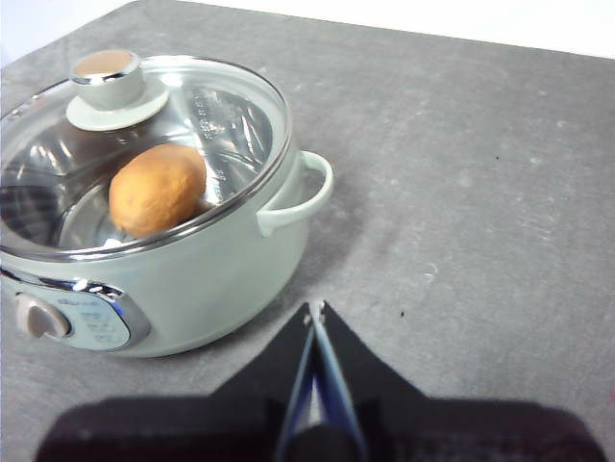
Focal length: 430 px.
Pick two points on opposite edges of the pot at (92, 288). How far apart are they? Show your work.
True size ~ 25.5 cm
Edges: (163, 355), (168, 56)
Size in pixels = sqrt((168 - 163)**2 + (355 - 56)**2) = 299 px
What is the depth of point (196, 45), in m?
0.75
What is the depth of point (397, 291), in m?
0.38
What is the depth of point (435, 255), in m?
0.40
